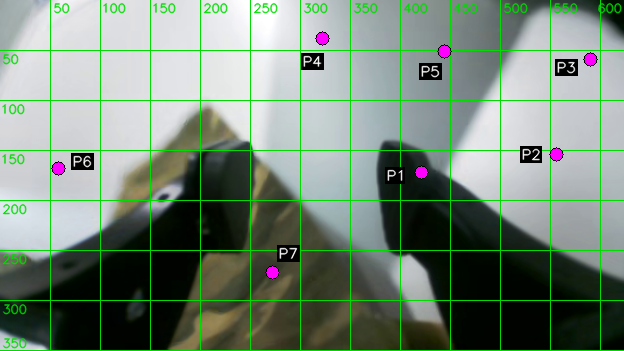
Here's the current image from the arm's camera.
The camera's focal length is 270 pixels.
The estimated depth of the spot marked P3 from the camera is 14.8 centimeters.
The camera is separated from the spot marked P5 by 17.9 centimeters.
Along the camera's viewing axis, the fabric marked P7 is 16.7 centimeters out.
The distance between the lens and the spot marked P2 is 14.0 centimeters.
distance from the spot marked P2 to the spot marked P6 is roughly 43.3 centimeters
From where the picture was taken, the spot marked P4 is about 21.9 centimeters away.
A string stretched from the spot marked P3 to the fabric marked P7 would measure 22.2 centimeters.
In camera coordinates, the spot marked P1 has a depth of 7.8 centimeters.
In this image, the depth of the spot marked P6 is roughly 28.9 centimeters.
